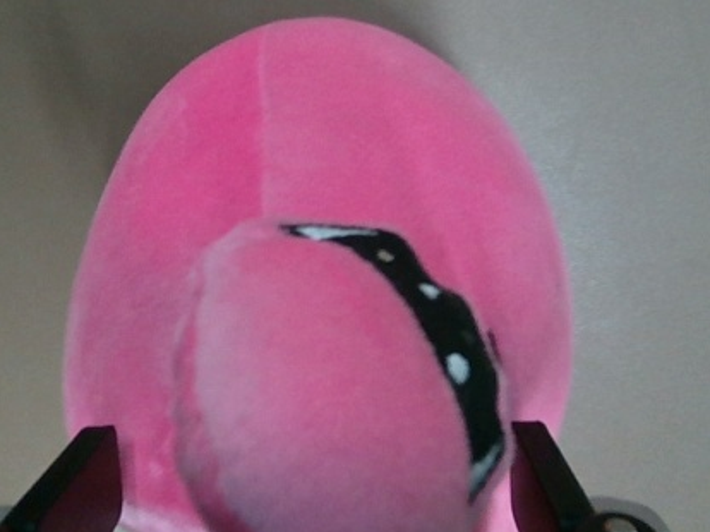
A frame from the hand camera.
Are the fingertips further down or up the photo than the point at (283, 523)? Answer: up
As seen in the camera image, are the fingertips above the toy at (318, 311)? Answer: no
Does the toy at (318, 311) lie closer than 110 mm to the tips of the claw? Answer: yes
